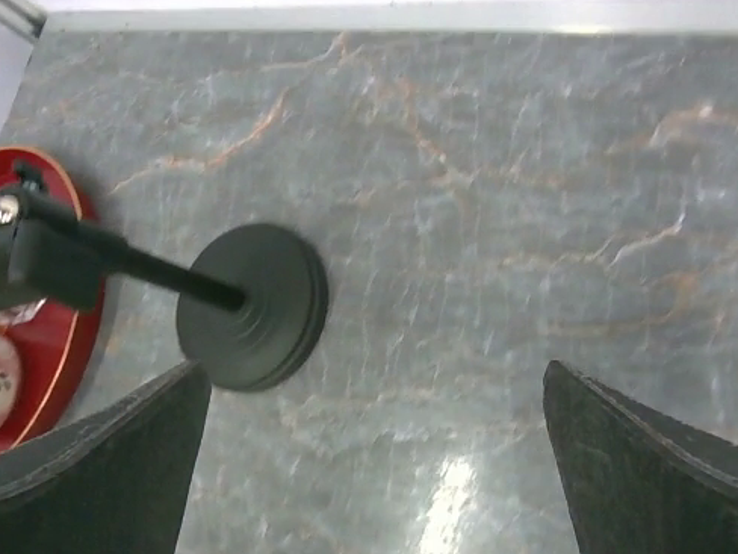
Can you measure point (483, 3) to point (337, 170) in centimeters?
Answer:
14.1 cm
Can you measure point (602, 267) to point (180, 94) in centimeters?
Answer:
36.1 cm
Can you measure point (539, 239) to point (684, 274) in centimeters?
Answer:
7.4 cm
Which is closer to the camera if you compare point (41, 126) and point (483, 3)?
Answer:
point (483, 3)
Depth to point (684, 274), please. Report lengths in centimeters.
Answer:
28.3 cm
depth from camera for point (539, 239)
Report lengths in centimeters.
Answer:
32.0 cm
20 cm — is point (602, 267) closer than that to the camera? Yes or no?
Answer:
no
